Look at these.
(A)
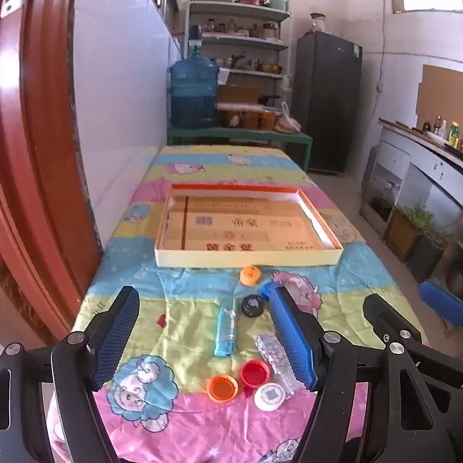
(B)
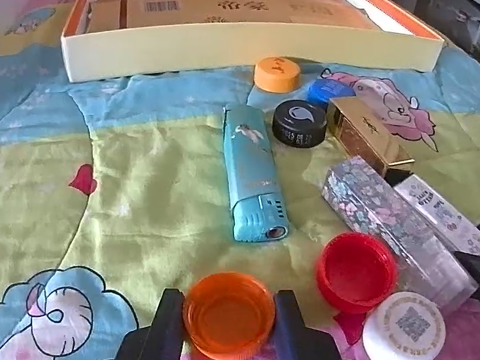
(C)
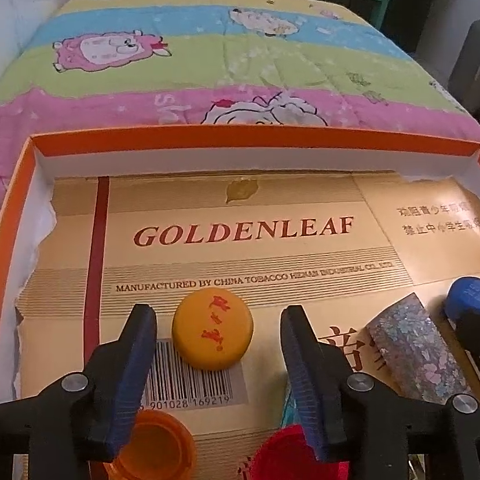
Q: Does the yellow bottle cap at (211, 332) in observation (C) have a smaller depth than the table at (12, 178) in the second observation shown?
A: Yep.
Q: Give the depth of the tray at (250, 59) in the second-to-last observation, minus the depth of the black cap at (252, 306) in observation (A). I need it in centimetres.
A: -4.1 cm.
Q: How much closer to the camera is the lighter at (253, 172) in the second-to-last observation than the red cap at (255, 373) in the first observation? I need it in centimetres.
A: 4.8 cm.
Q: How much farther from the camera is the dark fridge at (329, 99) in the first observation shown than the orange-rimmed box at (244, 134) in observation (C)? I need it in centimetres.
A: 161.5 cm.
